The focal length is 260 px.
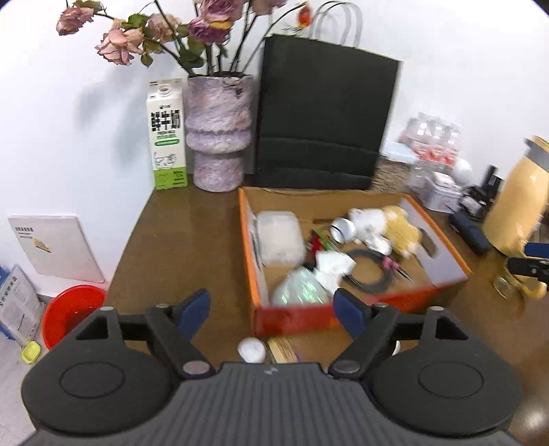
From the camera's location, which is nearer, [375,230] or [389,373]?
[389,373]

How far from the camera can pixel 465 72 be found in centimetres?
44.1

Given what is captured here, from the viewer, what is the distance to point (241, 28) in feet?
1.282

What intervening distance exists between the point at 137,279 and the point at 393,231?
418 millimetres

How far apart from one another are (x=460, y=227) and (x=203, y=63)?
2.113 feet

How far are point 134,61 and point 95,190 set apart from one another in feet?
1.248

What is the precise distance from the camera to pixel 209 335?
0.923 ft

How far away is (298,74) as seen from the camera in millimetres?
389

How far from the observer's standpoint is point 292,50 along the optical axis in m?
0.364

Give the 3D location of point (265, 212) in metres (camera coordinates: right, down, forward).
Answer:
(-0.011, -0.028, 0.411)

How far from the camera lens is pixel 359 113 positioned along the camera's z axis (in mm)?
433

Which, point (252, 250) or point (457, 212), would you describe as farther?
point (457, 212)

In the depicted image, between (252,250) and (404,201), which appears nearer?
(252,250)

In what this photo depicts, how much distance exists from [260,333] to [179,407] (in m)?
0.248

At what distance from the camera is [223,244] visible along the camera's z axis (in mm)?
407

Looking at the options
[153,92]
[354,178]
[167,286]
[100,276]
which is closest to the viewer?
[167,286]

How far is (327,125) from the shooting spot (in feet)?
1.477

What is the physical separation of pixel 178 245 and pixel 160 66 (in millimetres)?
392

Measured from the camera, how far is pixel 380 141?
46.6 cm

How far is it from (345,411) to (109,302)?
351mm

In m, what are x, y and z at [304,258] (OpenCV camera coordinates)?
(0.047, 0.043, 0.376)

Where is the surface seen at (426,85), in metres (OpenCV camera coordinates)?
(0.387, -0.362, 0.481)

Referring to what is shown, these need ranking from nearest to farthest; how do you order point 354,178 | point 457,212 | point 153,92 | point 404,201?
point 153,92 < point 404,201 < point 354,178 < point 457,212
